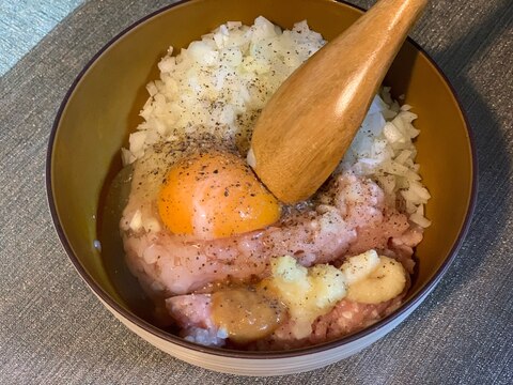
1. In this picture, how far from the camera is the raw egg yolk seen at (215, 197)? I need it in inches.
13.9
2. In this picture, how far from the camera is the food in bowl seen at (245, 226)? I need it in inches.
14.0
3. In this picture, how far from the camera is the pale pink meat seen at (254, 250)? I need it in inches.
14.0
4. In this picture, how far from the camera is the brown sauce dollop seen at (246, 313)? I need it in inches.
13.4
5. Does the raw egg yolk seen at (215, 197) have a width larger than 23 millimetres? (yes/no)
Yes
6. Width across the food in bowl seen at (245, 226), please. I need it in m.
0.110
